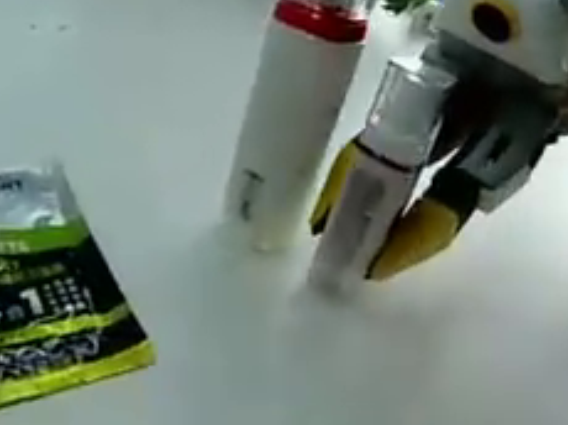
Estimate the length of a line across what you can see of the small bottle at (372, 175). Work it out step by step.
Actual size ≈ 2.8 cm
Edges: (351, 166), (410, 191)
Apparent size = √((410 − 351)² + (191 − 166)²) = 64 px
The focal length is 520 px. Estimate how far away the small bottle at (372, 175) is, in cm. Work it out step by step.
Depth = focal length × actual size ÷ apparent size = 520 × 2.8 ÷ 64 = 22.8 cm
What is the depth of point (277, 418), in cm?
19.8
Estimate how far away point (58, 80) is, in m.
0.38
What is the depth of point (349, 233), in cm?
24.3
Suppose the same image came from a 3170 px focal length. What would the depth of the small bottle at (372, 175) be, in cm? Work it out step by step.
Depth = focal length × actual size ÷ apparent size = 3170 × 2.8 ÷ 64 = 138.7 cm
